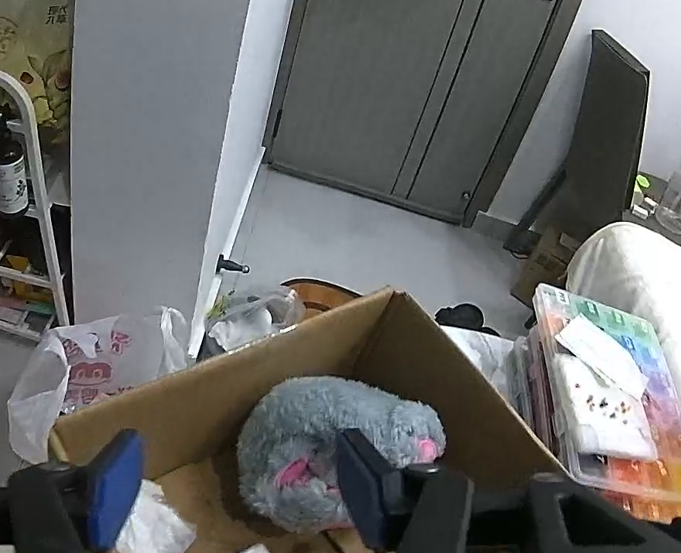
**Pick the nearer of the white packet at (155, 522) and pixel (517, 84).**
The white packet at (155, 522)

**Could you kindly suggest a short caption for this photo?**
Fluffy grey plush in a cardboard box

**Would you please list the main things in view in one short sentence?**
In view are a cardboard box with a fluffy grey and pink item inside, plastic bags, a clear case with colourful contents, a white rack, a dark chair and a grey door.

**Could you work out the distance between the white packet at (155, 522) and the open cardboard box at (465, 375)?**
6.8 inches

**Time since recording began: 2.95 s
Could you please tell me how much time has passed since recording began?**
2.95 s

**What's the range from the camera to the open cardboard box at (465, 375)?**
11.8 inches

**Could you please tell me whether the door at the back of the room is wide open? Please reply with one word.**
No

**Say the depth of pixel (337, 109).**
70.1 inches

